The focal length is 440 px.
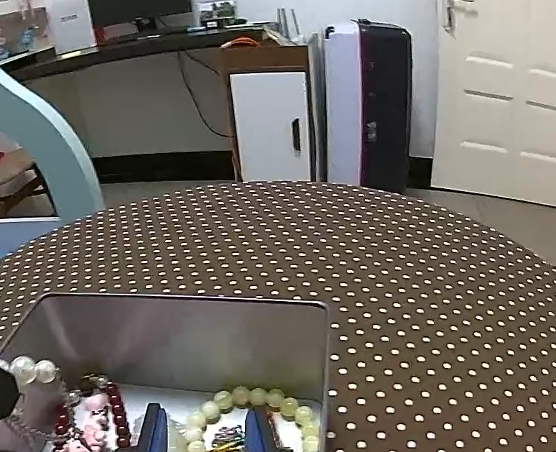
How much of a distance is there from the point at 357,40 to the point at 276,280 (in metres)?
1.416

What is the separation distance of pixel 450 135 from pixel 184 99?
1.308 metres

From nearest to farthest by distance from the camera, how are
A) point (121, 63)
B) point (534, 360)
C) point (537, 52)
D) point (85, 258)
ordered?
point (534, 360), point (85, 258), point (537, 52), point (121, 63)

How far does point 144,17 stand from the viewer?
6.215ft

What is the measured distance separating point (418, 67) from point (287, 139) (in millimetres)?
834

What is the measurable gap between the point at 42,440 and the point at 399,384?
19.4 centimetres

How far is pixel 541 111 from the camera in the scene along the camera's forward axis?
178.9 cm

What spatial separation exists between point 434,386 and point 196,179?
87.79 inches

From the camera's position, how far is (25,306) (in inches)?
11.90

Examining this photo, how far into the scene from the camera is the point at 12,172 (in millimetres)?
1479

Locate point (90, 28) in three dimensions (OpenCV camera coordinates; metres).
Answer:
(-0.890, -1.054, 1.973)

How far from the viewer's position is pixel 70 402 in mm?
209

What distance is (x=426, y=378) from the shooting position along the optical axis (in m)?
0.232

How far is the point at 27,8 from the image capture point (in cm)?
176.9

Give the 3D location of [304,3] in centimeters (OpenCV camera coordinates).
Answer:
(15.8, -102.3, 185.9)

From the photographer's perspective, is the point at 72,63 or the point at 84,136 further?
the point at 84,136

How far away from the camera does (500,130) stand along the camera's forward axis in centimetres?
189.1

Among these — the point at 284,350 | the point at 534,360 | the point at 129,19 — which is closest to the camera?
the point at 284,350

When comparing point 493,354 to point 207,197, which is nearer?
point 493,354

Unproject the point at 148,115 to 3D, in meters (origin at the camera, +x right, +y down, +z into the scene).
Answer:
(-0.665, -0.609, 2.257)

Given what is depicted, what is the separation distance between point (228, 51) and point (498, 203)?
1440mm

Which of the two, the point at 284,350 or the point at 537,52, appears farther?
the point at 537,52

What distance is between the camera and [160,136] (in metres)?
2.311
